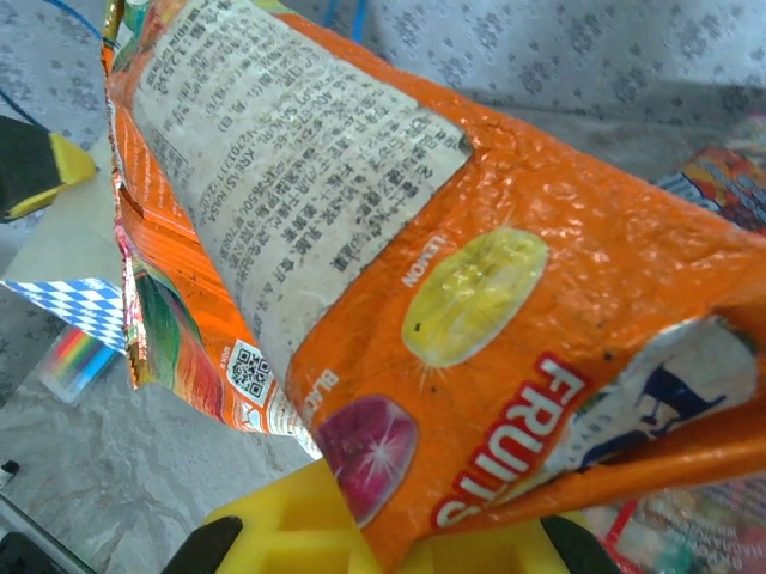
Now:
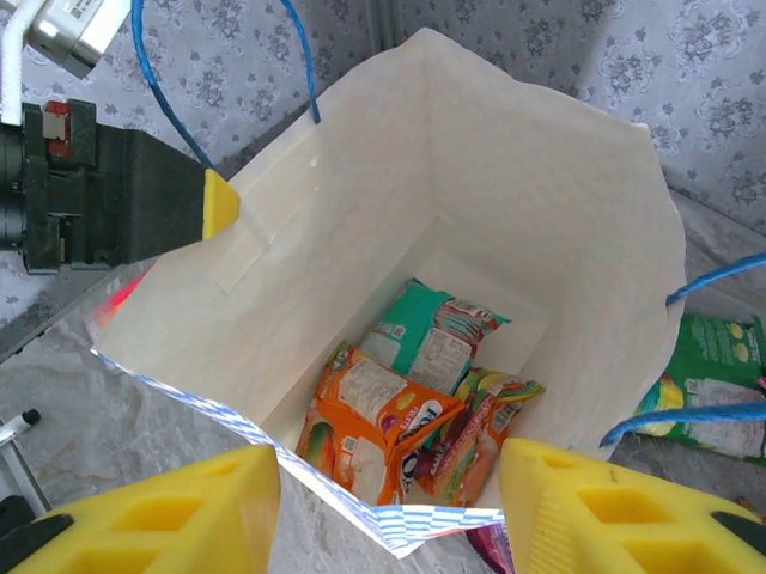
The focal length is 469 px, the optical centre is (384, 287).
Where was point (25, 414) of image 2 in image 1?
[4, 466]
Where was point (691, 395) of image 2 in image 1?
hidden
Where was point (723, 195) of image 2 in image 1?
[521, 92]
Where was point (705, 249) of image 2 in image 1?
hidden
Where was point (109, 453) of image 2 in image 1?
[84, 469]
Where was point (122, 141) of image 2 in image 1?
moved
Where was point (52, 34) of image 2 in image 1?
moved
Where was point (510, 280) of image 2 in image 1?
hidden
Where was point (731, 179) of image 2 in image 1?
[518, 77]
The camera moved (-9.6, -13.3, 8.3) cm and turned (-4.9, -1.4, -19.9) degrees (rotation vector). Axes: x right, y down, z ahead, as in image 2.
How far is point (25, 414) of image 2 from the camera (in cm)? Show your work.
Same point in image 1: (4, 466)
Lens distortion: small
Without the rotation = (4, 466) rotated by (4.9, 1.4, 19.9) degrees = (-1, 288)
Parallax in y = 288 - 414 = -126 px
Pixels from centre = 288 - 287 = 1 px
Depth = (focal length * move down - pixels from centre * move ahead) / parallax = (469 * (-13.3) - 1 * 8.3) / (-126) = (-6237.7 - 8.3) / (-126) = -6246 / (-126) = 49.6 cm
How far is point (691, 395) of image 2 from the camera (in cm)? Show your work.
Same point in image 1: hidden, so can't triangulate
Depth by eye ≈ 40.7 cm
